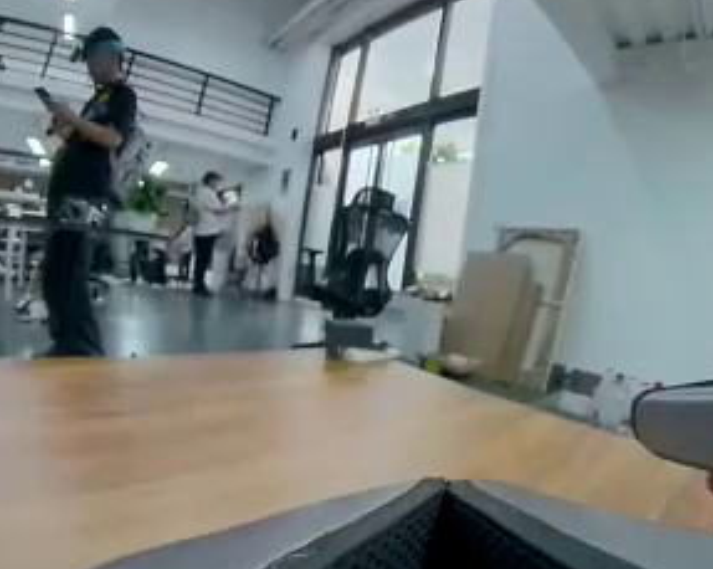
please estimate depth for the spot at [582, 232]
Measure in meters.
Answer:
Approximately 2.383 m.
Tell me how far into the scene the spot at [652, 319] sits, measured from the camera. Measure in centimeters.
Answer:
It's 194.3 cm away.
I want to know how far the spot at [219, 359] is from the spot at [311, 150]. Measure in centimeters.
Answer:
Close to 558.9 cm.
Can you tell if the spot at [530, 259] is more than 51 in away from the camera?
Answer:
yes
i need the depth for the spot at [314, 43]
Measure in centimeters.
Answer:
600.2 cm.
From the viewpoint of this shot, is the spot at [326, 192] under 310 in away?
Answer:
yes
